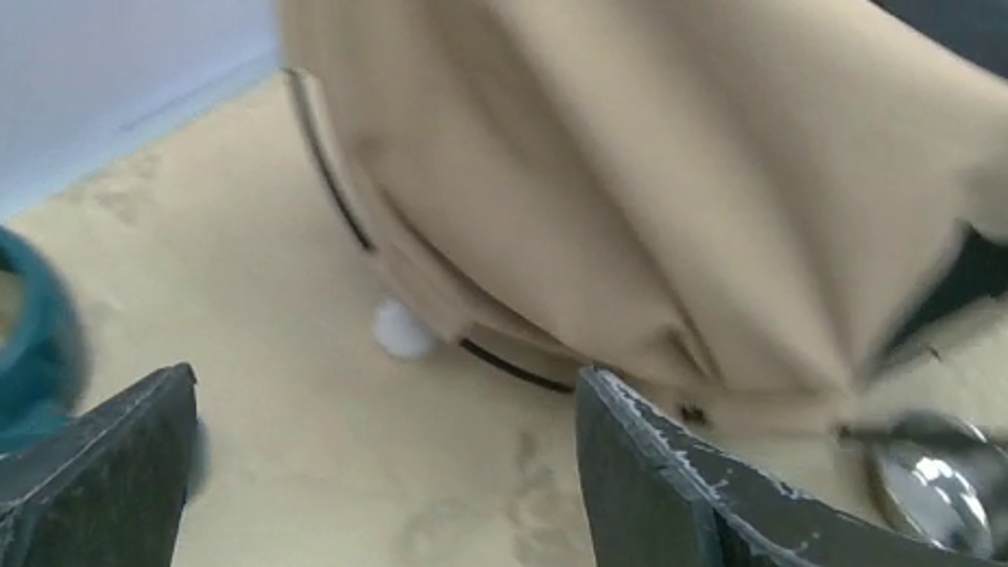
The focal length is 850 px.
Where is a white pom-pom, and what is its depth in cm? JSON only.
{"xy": [402, 334], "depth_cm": 58.8}
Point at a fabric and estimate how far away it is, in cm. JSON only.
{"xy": [640, 145], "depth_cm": 34.4}
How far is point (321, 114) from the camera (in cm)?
44.5
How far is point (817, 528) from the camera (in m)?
0.08
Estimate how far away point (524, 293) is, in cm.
41.6
